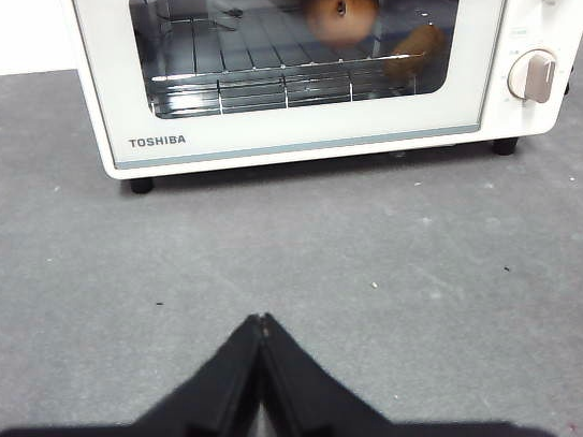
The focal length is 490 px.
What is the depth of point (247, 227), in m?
0.36
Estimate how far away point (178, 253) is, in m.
0.34
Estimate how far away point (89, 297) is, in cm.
30.7
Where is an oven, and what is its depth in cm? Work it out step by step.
Position in the image: (231, 146)
Opposite edges: (82, 83), (568, 83)
Size in the image = 568 - 82 = 486 px
Actual size: about 35.6 cm
Depth = focal length * actual size / size in the image = 490 * 35.6 / 486 = 35.9 cm
